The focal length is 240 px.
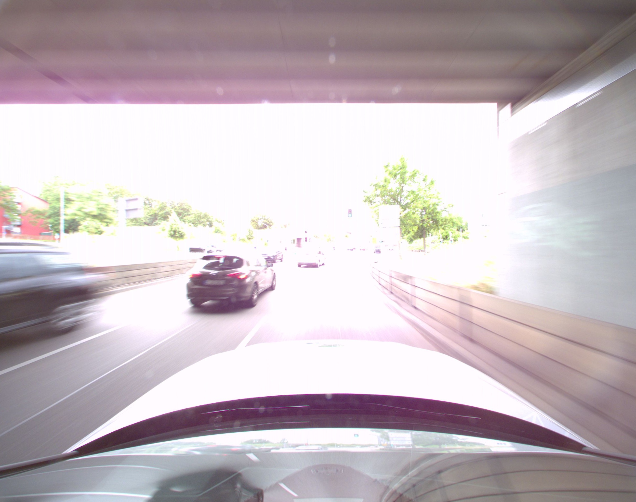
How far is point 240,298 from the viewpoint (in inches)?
231

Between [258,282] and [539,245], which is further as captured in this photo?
[258,282]

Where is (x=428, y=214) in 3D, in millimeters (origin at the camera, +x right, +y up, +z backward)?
(14499, 4753, -32460)

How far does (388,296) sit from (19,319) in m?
7.73

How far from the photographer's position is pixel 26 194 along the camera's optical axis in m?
60.0

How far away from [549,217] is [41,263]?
9552mm

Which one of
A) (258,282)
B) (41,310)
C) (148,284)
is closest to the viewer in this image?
(41,310)

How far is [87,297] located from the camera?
15.9ft

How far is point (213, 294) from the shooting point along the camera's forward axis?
5709 millimetres

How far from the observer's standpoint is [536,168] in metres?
5.09

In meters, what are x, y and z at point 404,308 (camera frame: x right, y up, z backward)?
(1.98, -1.42, -5.78)

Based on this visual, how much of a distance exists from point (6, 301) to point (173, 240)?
6255 centimetres

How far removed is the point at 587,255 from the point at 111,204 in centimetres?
2495

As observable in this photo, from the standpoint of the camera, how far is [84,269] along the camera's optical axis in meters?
4.82

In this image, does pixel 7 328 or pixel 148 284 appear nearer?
pixel 7 328

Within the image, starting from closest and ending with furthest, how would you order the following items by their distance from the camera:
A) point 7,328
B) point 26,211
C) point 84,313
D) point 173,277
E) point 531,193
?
point 7,328, point 84,313, point 531,193, point 173,277, point 26,211

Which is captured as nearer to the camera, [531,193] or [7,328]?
[7,328]

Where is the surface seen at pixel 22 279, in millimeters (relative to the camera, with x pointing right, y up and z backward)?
(-4973, -488, -3945)

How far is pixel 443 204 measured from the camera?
31013 mm

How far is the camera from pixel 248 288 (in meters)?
6.06

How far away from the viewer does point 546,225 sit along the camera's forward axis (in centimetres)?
489

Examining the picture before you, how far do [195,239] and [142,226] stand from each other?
26563 millimetres

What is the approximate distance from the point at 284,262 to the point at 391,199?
45.6 ft
